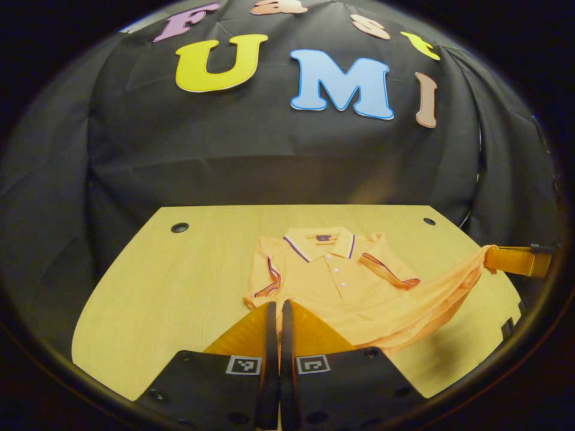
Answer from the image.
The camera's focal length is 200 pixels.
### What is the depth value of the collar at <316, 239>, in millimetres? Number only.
474

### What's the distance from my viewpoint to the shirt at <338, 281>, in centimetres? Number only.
35.5

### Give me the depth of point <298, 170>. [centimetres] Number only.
62.3

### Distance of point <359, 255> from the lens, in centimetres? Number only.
42.4

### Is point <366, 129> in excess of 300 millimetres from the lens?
yep

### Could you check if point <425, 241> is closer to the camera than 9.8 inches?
nope

